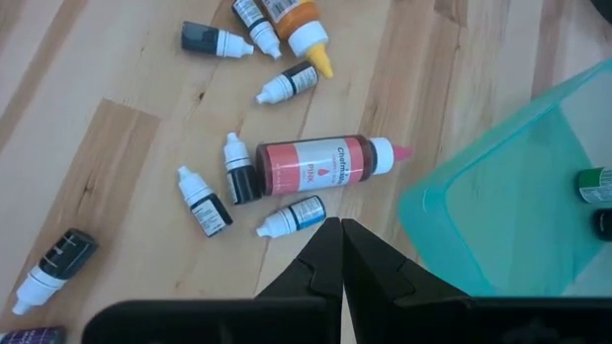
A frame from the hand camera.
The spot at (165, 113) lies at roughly 22.0 cm from the camera.
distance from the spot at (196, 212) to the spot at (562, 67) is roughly 40.7 cm
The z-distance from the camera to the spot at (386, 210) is 25.9 cm.
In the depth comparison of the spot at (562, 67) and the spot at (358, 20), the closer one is the spot at (358, 20).
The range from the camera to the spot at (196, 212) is 20.2 cm.
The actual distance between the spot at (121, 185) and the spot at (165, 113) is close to 5.6 cm.
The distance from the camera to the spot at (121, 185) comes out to 20.6 cm.
